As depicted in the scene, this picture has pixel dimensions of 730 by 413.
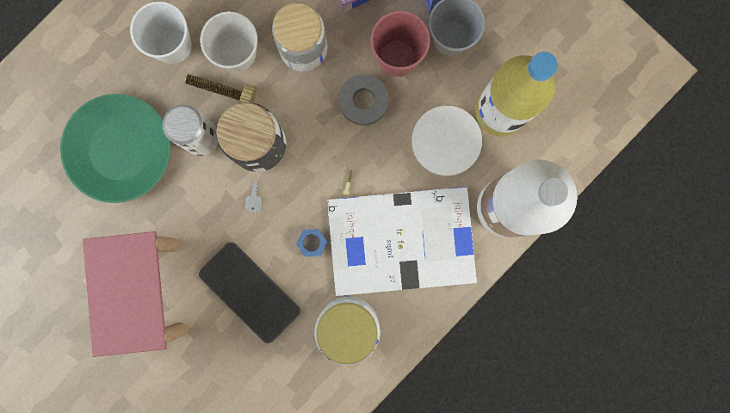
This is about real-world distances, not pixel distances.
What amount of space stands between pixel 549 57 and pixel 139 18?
0.571 metres

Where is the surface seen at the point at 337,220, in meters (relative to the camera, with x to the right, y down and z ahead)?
(-0.040, 0.020, 1.231)

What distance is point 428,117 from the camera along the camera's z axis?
124.7cm

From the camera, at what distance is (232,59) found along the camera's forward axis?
1.251 m

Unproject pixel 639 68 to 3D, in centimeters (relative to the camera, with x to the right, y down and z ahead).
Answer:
(40.1, -20.2, 125.5)

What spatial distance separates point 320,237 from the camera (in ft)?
4.004

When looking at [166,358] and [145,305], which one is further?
[166,358]

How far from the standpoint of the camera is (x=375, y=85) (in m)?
1.234

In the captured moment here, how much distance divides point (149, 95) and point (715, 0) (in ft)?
5.023

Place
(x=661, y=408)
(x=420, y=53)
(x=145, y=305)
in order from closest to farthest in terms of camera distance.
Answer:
(x=145, y=305)
(x=420, y=53)
(x=661, y=408)

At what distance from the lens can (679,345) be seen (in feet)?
6.876

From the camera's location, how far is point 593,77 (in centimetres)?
125.4

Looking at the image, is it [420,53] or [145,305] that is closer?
[145,305]

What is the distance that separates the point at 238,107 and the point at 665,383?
1437 mm

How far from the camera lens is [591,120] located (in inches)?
49.23

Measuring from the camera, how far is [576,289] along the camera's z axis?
2.104 m

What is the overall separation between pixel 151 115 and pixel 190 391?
0.399 m

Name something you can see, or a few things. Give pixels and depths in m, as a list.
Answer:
- jar [250,137]: 1.116 m
